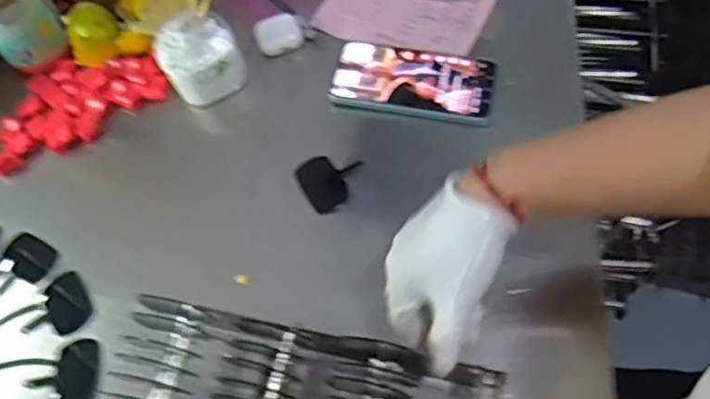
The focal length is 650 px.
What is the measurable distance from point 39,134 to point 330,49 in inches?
12.27

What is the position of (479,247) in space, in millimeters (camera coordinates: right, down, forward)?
(81, 30, 423)

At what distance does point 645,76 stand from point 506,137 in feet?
2.146

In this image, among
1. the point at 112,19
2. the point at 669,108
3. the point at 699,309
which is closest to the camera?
the point at 669,108

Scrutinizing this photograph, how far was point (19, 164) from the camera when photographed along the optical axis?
663 mm

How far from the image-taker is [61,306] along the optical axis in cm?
67.9

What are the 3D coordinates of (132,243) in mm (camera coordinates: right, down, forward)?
(-285, 54, 856)

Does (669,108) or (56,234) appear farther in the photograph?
(56,234)

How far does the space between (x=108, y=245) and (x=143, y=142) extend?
0.455 ft

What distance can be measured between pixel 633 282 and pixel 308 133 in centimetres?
85.9

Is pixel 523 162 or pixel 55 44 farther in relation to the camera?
pixel 55 44

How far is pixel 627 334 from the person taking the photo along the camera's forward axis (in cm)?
128.3

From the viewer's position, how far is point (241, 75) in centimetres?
66.1

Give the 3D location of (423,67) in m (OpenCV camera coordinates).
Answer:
(0.069, -0.134, 0.646)

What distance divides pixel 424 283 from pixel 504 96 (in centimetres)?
26.6

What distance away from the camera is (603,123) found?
1.335 ft

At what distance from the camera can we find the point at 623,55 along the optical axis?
1.138m

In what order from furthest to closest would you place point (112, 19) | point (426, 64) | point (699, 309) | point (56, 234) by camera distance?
point (699, 309)
point (56, 234)
point (112, 19)
point (426, 64)

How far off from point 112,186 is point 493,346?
1.682 ft

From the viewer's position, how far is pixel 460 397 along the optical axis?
510mm

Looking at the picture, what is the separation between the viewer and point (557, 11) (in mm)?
671

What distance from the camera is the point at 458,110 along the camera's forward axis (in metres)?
0.622
